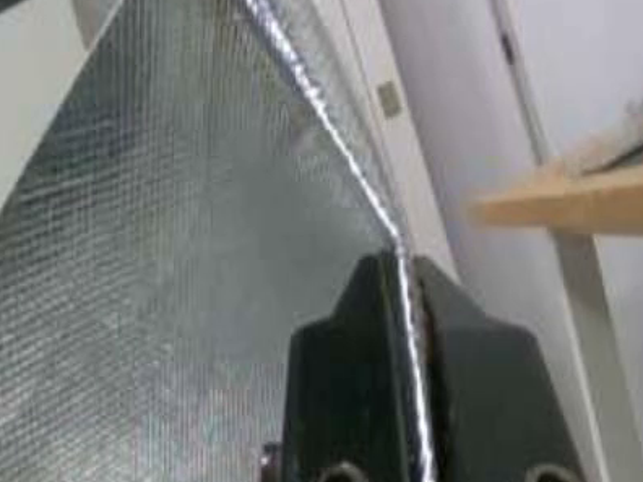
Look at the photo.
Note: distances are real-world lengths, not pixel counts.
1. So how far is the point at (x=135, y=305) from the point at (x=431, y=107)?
Around 130.3 centimeters.
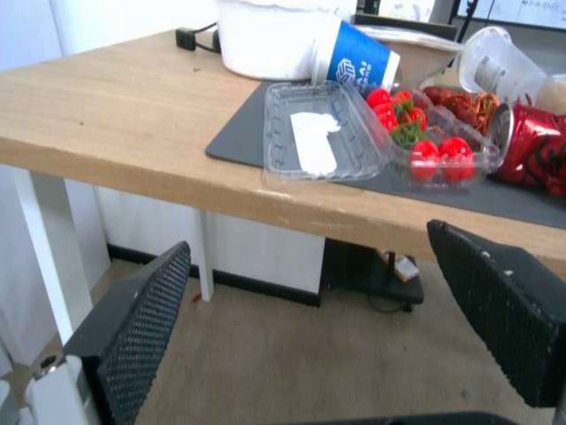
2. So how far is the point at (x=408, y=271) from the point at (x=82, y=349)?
Around 128.3 centimeters.
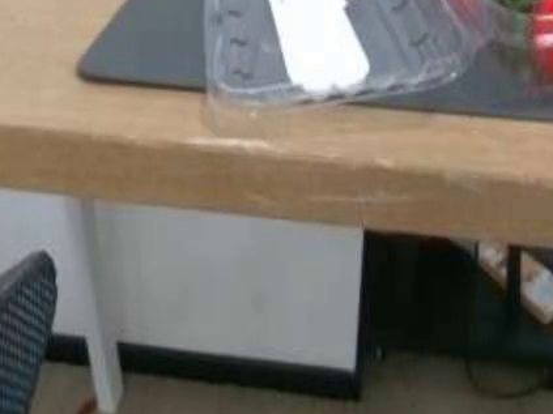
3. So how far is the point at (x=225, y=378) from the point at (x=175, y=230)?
Around 24.5 centimeters.
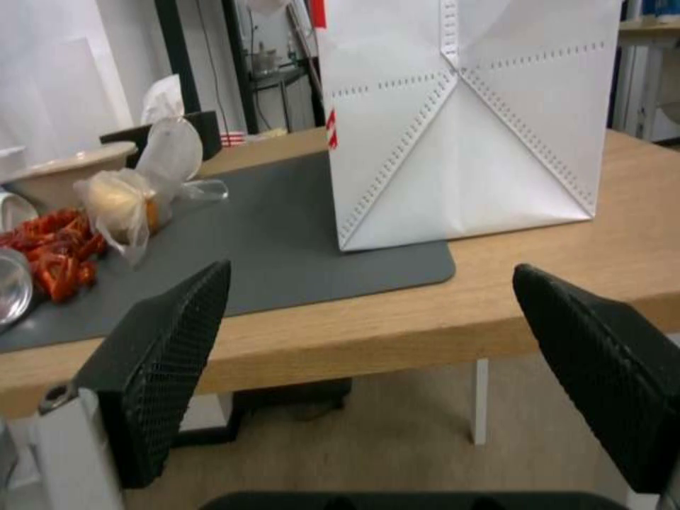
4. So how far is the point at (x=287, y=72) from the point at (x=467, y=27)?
Around 185.3 centimeters.
